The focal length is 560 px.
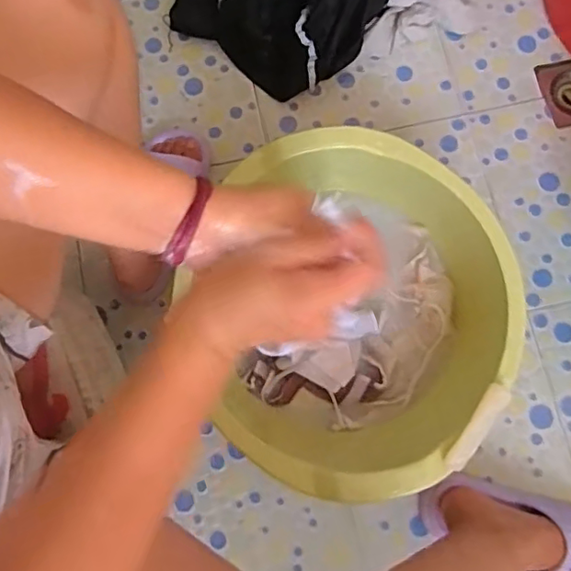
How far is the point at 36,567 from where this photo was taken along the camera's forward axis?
273mm

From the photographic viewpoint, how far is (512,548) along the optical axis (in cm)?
64.8

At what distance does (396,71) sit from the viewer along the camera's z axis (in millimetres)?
823

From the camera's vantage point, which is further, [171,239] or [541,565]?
[541,565]

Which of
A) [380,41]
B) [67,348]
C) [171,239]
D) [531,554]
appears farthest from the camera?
[380,41]

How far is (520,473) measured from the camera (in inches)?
30.23

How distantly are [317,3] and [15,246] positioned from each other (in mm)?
524

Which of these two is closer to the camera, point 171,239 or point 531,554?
point 171,239

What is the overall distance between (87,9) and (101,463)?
372mm

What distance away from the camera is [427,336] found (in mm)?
735

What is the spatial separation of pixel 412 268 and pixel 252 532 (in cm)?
39.9

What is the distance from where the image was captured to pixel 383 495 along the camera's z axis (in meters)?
0.598

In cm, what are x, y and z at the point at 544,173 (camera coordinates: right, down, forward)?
(37.7, -16.8, 80.5)

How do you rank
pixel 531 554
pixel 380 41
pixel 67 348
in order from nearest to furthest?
pixel 67 348 → pixel 531 554 → pixel 380 41

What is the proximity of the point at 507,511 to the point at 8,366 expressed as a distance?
23.07 inches

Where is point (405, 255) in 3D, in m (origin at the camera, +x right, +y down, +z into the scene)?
(0.157, -0.045, 0.738)

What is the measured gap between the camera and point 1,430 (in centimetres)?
43.4

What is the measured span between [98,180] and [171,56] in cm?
59.9

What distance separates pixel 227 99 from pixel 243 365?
0.391 metres

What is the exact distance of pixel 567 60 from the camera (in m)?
0.825

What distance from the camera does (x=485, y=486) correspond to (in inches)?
30.13

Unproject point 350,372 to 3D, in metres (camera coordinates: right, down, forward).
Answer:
(0.080, 0.101, 0.717)
